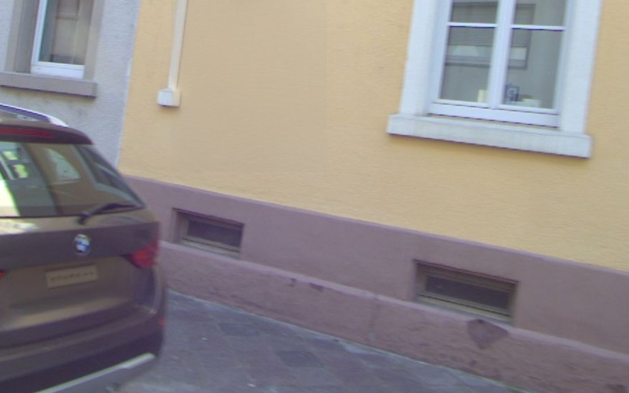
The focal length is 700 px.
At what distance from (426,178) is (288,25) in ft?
6.95

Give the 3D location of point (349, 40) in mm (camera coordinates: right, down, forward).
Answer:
(291, -1271, 5883)

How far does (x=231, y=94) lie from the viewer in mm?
6583

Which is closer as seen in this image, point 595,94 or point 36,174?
point 36,174

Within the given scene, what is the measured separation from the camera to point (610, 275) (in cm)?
501

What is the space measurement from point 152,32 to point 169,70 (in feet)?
1.46

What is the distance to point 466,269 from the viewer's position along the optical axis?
17.7ft

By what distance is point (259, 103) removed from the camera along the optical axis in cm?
613

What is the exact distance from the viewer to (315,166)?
19.7 feet

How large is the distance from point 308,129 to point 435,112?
42.2 inches

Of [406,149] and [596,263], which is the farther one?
[406,149]

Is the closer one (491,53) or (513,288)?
(513,288)

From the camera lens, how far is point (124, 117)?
685 centimetres

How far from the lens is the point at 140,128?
22.2ft

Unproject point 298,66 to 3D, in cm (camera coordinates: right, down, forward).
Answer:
(-15, -109, 607)

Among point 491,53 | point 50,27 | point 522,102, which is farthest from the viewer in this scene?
point 50,27

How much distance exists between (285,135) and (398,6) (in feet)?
4.67

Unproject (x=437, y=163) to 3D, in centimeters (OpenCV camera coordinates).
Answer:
(95, -26, 558)

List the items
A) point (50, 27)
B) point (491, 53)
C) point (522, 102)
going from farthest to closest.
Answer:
1. point (50, 27)
2. point (491, 53)
3. point (522, 102)

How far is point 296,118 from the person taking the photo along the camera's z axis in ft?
19.9

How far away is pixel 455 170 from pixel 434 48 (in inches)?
38.0

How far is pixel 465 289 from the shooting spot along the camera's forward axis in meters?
5.64

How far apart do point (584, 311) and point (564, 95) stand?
1526mm
